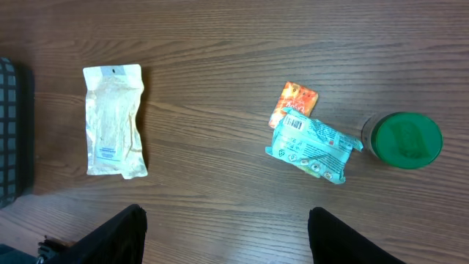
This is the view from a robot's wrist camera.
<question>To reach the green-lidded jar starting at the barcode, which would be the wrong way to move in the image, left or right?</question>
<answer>left</answer>
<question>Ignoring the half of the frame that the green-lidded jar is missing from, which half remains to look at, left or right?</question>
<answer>right</answer>
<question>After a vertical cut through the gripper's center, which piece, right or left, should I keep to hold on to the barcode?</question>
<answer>right</answer>
